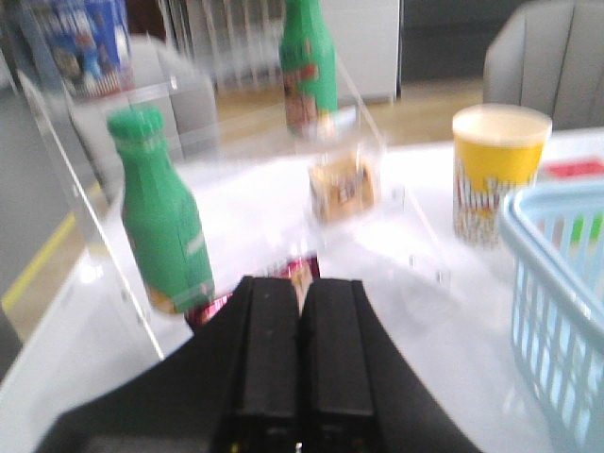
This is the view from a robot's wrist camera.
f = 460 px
Operator: Which lies at the greater depth: the point at x=590, y=285 or the point at x=419, y=246?
a) the point at x=419, y=246
b) the point at x=590, y=285
Robot: a
Operator: How much is the distance from the point at x=93, y=338 to the point at x=419, y=246?
a) 45.6 cm
b) 117.4 cm
c) 73.1 cm
d) 28.4 cm
Robot: a
Operator: the point at x=518, y=212 or the point at x=402, y=378 nearer to camera
a) the point at x=518, y=212
b) the point at x=402, y=378
Robot: b
Operator: Seen from the camera, which is farther off, the point at x=93, y=338 or the point at x=227, y=334?
a) the point at x=93, y=338
b) the point at x=227, y=334
Robot: a
Operator: what is distance of the point at x=323, y=377 to the camera
a) 3.8 cm
b) 7.7 cm
Robot: b
